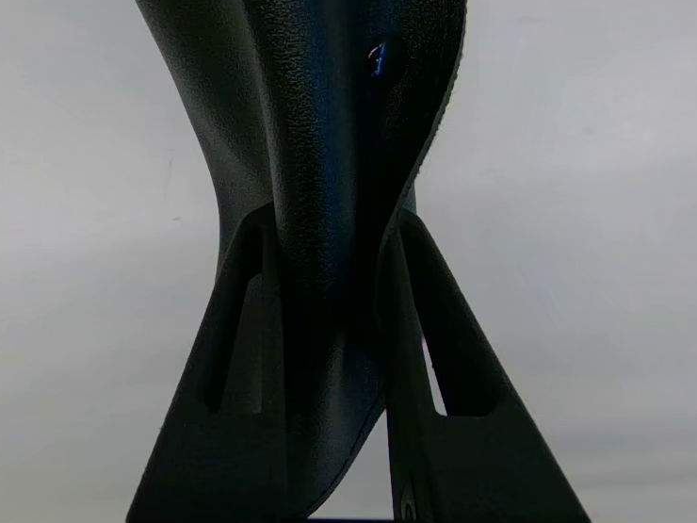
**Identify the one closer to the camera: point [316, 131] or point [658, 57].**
Point [316, 131].

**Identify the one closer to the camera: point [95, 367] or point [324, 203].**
Point [324, 203].

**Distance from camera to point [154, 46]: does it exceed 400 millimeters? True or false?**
False.

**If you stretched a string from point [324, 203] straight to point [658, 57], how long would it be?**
174 millimeters.

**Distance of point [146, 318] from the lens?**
235 millimeters.

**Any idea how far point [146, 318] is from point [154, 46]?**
109 millimeters.

